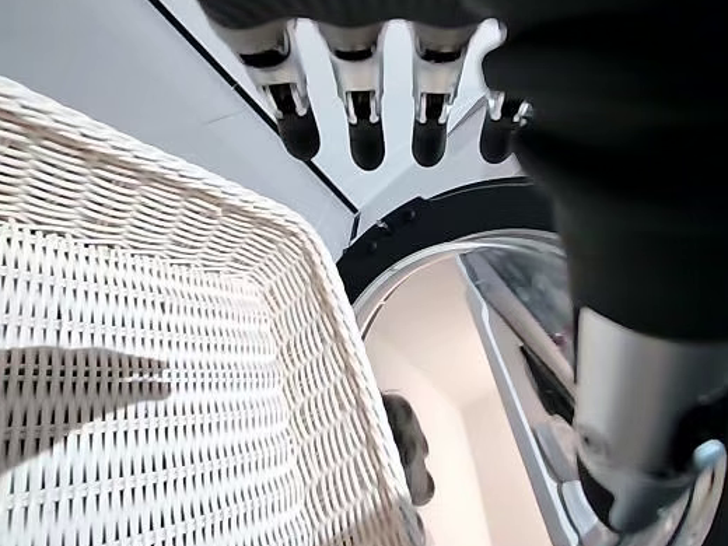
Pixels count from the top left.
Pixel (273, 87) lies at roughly 13.9 cm from the camera.
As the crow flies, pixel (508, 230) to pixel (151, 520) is 33.9 cm.
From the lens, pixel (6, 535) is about 18.6 cm away.
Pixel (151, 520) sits 23.8 cm from the camera.
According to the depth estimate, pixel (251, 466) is 29.5 cm from the camera.
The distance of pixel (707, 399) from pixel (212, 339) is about 30.1 cm.
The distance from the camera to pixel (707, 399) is 6.7 cm.
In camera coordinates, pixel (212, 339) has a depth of 31.8 cm.
